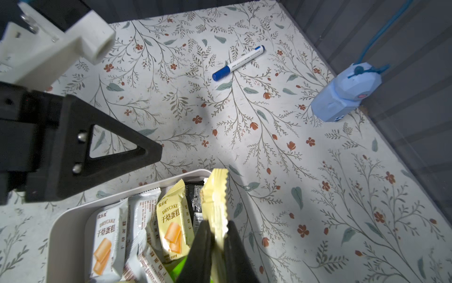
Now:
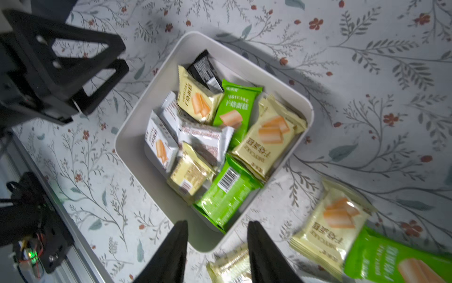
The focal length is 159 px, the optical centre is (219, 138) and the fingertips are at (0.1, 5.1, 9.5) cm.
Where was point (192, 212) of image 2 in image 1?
out of view
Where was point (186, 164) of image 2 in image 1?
out of view
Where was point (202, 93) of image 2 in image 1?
[183, 231]
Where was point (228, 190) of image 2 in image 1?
out of view
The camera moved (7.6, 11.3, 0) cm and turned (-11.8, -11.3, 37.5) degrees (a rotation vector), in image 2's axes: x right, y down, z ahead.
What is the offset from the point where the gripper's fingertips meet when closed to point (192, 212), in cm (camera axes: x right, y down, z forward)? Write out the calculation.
In image 1: out of view, so can't triangulate
Depth by eye ≈ 22.0 cm
Right of the camera ≈ -3.7 cm
Down from the camera ≈ 9.6 cm
From the fingertips = (right, down, depth) − fingertips = (-3.7, 9.6, 22.0) − (0.1, 5.1, 9.5) = (-3.8, 4.5, 12.5) cm
Between the fingers? no
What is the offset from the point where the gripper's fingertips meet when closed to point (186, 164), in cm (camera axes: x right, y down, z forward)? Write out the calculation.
In image 1: out of view, so can't triangulate
Depth by eye ≈ 19.4 cm
Right of the camera ≈ -4.0 cm
Down from the camera ≈ 2.9 cm
From the fingertips = (right, down, depth) − fingertips = (-4.0, 2.9, 19.4) − (0.1, 5.1, 9.5) = (-4.1, -2.2, 9.9) cm
Between the fingers? no
